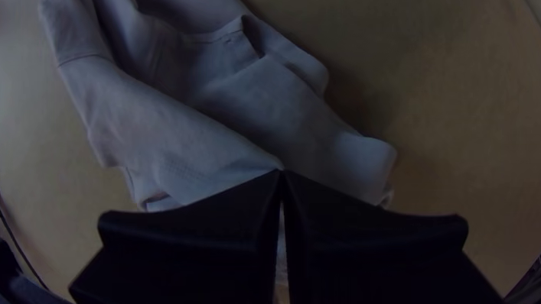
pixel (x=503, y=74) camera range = 16.7 cm
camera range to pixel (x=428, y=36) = 16.8 cm
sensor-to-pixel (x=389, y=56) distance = 17.4 cm
